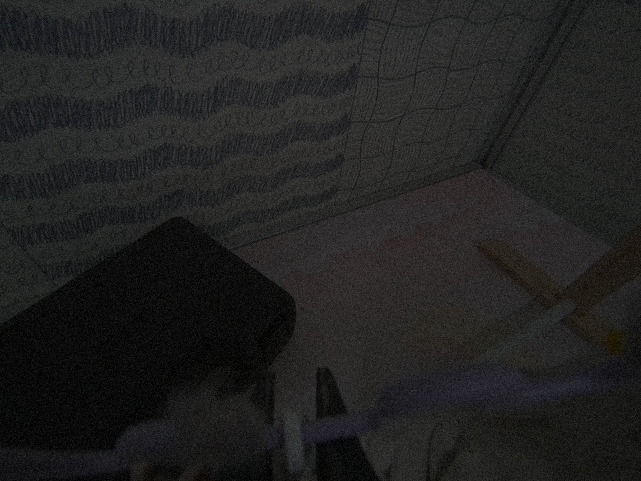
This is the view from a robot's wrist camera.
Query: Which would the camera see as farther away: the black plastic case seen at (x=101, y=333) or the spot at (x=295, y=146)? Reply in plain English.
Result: Between the spot at (x=295, y=146) and the black plastic case seen at (x=101, y=333), the one that lies farther from the camera is the spot at (x=295, y=146).
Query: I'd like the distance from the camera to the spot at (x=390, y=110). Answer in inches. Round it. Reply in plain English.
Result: The image puts the spot at (x=390, y=110) at a depth of 16 in.
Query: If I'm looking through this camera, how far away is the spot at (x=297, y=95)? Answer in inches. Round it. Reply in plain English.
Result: The spot at (x=297, y=95) appears at a camera distance of 13 in.
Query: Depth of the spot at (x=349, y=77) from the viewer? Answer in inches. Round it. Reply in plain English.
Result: The distance between the lens and the spot at (x=349, y=77) is 14 in.
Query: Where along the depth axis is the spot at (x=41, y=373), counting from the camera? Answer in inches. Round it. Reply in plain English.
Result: In camera coordinates, the spot at (x=41, y=373) has a depth of 7 in.
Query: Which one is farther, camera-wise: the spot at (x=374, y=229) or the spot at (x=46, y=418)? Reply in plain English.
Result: From the camera's viewpoint, the farther of the spot at (x=374, y=229) and the spot at (x=46, y=418) is the spot at (x=374, y=229).
